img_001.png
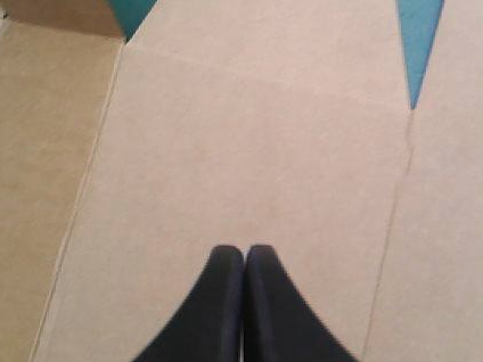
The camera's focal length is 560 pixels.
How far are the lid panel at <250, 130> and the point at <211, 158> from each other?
approximately 3.0 centimeters

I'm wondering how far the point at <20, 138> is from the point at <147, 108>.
approximately 8.5 centimeters

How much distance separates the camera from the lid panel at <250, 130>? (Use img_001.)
approximately 35.2 centimeters

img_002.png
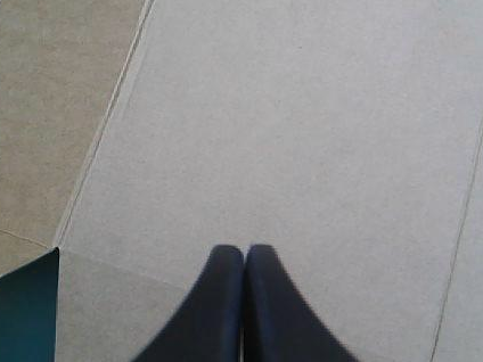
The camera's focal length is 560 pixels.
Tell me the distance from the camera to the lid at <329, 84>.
approximately 29.4 centimeters

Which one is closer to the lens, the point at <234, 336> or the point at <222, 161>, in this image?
the point at <234, 336>

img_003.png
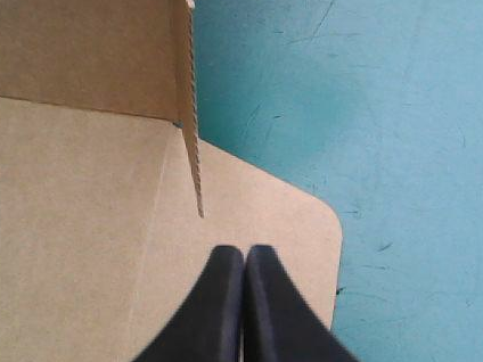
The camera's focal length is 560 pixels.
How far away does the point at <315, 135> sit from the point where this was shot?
approximately 31.7 centimeters

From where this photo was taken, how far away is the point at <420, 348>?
approximately 28.2 centimeters

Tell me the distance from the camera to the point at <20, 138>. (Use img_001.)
approximately 36.8 centimeters

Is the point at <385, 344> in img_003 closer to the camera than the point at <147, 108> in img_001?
yes

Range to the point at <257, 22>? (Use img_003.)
approximately 34.0 centimeters

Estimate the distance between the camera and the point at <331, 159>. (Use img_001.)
approximately 34.3 centimeters

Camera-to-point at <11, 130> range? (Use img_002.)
approximately 30.9 centimeters

